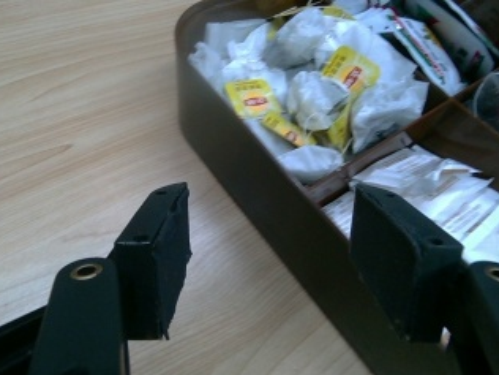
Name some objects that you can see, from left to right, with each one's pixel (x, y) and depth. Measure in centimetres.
1. tea bag: [206, 60]; 19.9 cm
2. tea bag: [218, 35]; 21.3 cm
3. tea bag: [239, 70]; 21.2 cm
4. tea bag: [253, 46]; 22.2 cm
5. tea bag: [277, 146]; 16.9 cm
6. tea bag: [294, 45]; 20.2 cm
7. tea bag: [307, 163]; 15.9 cm
8. tea bag: [315, 100]; 17.7 cm
9. white paper packet: [340, 209]; 18.6 cm
10. tea bag: [354, 35]; 21.3 cm
11. tea bag: [382, 108]; 18.1 cm

